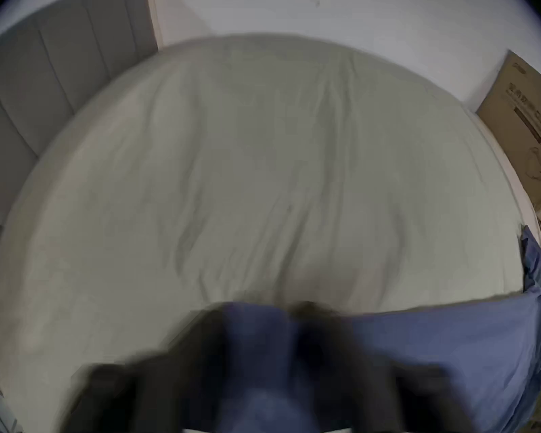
From the camera, how far is pixel (158, 234)?
12.8 centimeters.
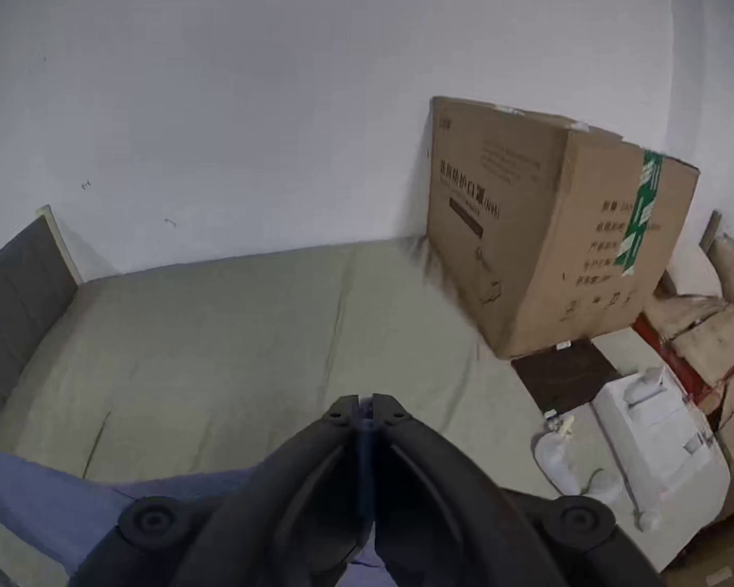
From the camera, how far is pixel (452, 62)?
72.0 centimeters.
